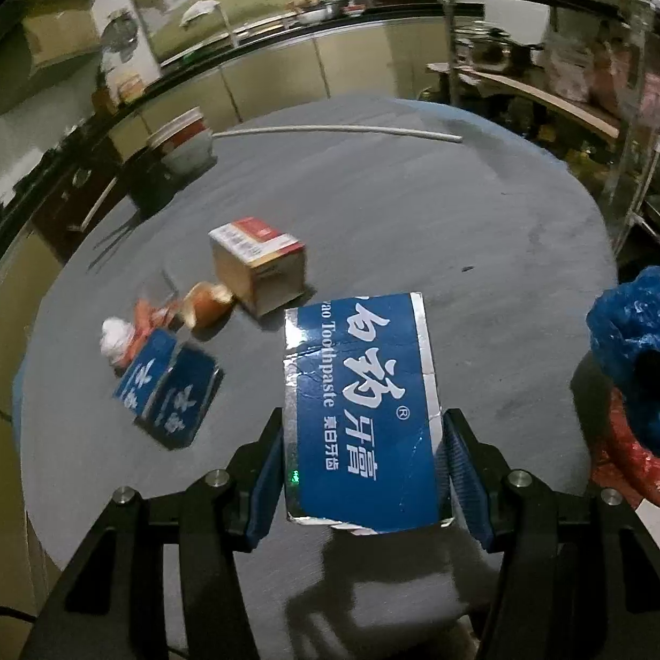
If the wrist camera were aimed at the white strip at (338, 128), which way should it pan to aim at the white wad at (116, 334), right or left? left
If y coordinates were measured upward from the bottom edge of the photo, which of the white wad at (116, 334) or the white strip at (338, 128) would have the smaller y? the white wad
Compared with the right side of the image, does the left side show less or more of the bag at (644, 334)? less
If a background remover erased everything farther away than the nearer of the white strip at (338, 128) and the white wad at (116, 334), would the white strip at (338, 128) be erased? yes
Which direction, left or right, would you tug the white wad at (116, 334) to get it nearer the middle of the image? right
